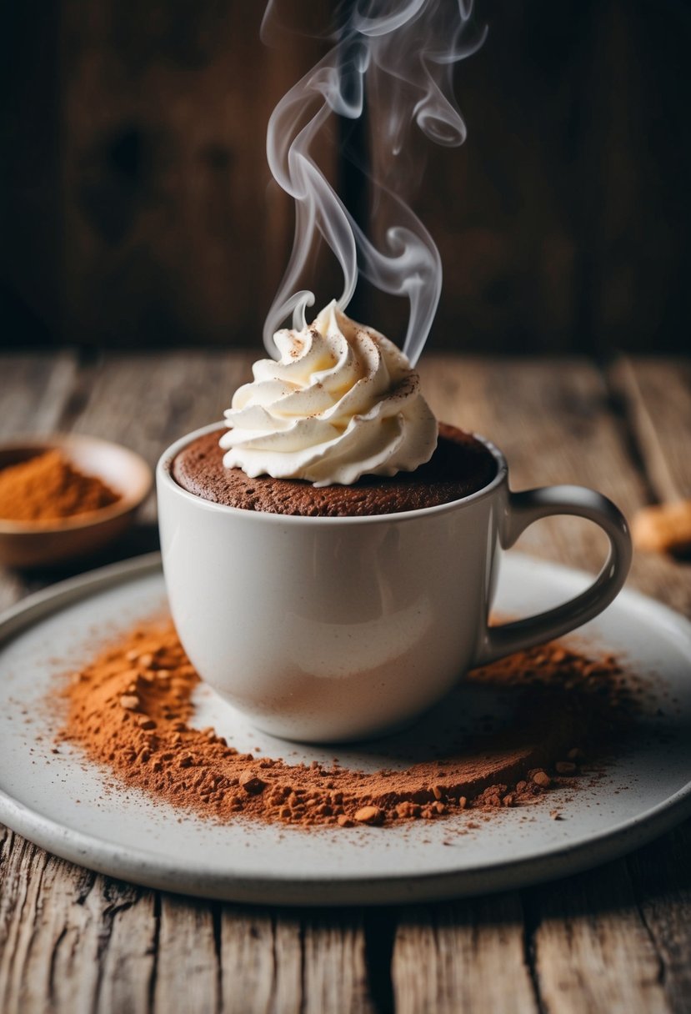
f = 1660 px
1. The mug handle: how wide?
3.6 centimetres
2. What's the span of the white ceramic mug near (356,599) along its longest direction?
11.9 centimetres
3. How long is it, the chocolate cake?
8.3 centimetres
